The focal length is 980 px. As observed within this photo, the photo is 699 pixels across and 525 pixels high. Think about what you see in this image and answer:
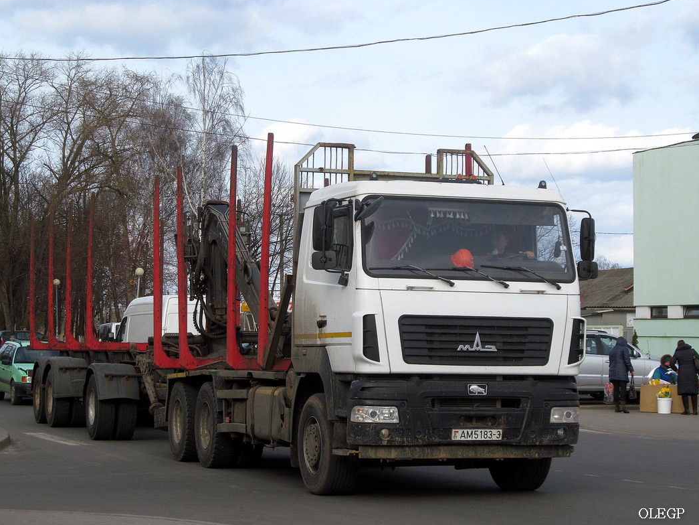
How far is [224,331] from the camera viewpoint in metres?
13.9

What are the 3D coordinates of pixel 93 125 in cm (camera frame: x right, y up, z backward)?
(-1238, 661, -4733)

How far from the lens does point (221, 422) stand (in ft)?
38.3

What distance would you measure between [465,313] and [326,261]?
1.35 m

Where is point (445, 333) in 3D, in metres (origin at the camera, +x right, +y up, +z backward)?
(0.86, -0.64, -8.82)

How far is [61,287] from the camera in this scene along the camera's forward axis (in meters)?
39.4

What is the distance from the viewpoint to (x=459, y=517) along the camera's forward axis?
27.1ft

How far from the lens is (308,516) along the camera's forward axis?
823 cm

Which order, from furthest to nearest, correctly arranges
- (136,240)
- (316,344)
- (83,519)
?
(136,240)
(316,344)
(83,519)

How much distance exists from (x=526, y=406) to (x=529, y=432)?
0.77 ft

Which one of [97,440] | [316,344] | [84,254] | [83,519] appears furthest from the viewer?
[84,254]

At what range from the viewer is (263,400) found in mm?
10634

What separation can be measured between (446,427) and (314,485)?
152 cm

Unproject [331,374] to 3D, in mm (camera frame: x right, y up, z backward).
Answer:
(-168, -1041, -9076)

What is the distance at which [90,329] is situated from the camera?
19107 millimetres

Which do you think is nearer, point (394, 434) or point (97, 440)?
point (394, 434)

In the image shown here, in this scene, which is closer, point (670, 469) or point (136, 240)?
point (670, 469)

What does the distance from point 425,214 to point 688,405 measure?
47.9 ft

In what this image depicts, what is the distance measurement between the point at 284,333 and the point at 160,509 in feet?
9.01

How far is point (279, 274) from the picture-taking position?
452 inches

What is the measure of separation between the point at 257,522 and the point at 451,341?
2.36 metres

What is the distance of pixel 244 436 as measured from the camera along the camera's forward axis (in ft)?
37.2

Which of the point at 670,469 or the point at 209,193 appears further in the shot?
the point at 209,193
